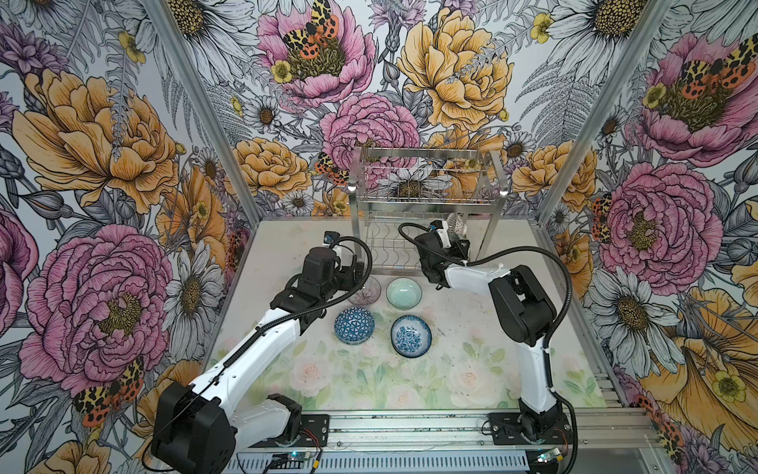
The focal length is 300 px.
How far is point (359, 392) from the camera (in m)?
0.81
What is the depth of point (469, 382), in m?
0.83
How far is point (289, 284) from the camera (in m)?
0.62
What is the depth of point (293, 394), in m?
0.81
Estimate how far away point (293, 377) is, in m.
0.83
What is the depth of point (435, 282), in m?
0.79
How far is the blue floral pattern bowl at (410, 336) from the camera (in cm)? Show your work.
Actual size ≈ 11.7 cm
Opposite edges: (395, 351), (425, 322)
Size in the image = √((425 − 395)² + (351 − 322)²) = 42 px
Distance = focal length × actual size ÷ size in the image = 300 × 11.7 ÷ 42 = 83.6 cm
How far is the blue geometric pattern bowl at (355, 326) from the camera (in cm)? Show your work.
Actual size ≈ 11.4 cm
Opposite edges: (341, 340), (369, 311)
Size in the image = √((369 − 341)² + (340 − 311)²) = 40 px
Distance = focal length × actual size ÷ size in the image = 300 × 11.4 ÷ 40 = 85.5 cm
